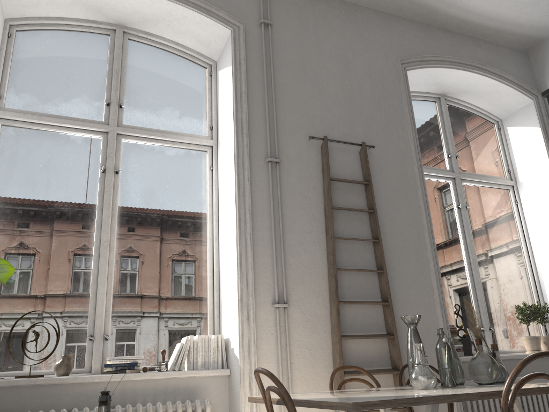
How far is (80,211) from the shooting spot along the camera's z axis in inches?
144

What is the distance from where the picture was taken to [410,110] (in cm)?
467

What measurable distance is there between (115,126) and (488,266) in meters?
4.01

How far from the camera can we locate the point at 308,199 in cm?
388

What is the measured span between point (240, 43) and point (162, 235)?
5.84 feet

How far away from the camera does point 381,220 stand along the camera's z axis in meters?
4.10

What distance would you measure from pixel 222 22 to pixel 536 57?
12.8 feet

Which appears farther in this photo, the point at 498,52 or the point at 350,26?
the point at 498,52

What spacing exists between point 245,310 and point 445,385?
4.76ft

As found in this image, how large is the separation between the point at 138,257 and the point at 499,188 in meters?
4.19

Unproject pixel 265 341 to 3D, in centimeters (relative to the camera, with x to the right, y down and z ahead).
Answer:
(-7, 93, 336)

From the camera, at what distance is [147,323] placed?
3.58 metres

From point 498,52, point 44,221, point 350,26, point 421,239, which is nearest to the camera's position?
point 44,221

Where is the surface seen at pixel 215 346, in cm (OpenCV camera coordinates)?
(-44, 100, 350)

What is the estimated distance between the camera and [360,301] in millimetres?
3730

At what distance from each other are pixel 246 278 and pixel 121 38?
2.46 m

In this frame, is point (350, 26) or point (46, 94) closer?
point (46, 94)

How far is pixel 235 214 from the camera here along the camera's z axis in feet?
11.8

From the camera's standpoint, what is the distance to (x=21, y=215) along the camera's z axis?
11.4 feet

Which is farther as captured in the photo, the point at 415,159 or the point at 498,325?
the point at 498,325

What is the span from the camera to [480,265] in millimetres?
5055

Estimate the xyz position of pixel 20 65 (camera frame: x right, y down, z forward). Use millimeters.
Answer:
(-2057, -1174, 3853)

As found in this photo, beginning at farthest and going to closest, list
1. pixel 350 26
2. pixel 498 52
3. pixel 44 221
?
pixel 498 52 → pixel 350 26 → pixel 44 221
